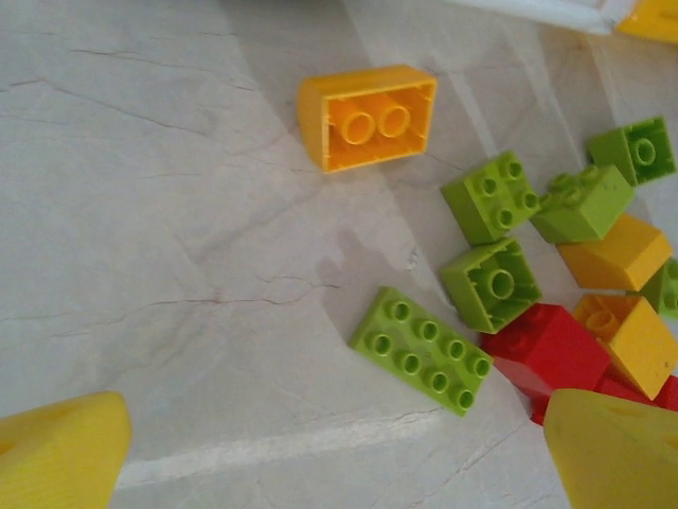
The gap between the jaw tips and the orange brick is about 4in.
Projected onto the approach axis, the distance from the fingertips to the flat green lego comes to 3in.
